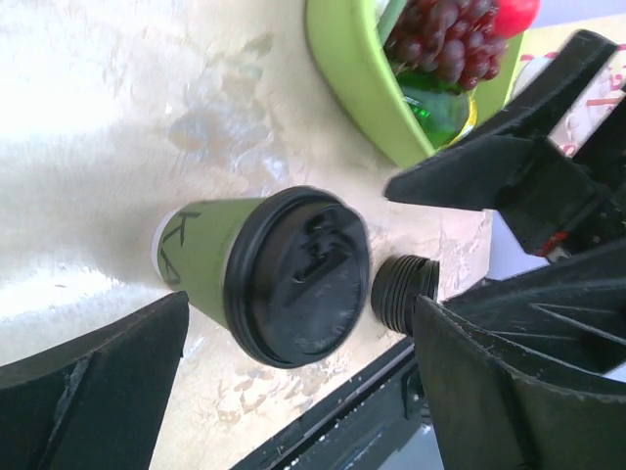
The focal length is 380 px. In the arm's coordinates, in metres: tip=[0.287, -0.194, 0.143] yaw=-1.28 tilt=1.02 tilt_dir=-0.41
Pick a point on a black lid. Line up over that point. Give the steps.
Black lid: at (303, 276)
Going straight down, the gripper lands at: (274, 293)
Gap right in the picture ≈ 0.021 m
Gap up in the picture ≈ 0.003 m
Picture right, in the arm's axes = (cos(yaw), sin(yaw)) = (cos(-1.28), sin(-1.28)) = (0.287, -0.958)
Picture up, in the arm's axes = (-sin(yaw), cos(yaw)) = (0.958, 0.287)
Move = gap right × picture right + gap up × picture up = 0.021 × (0.287, -0.958) + 0.003 × (0.958, 0.287) = (0.009, -0.019) m
Target = tip + move = (0.287, -0.194) + (0.009, -0.019) = (0.296, -0.213) m
Length of the move = √(0.009² + (-0.019)²) = 0.021 m
Lined up to begin with (within 0.02 m)? 0.021 ≥ 0.02, so no
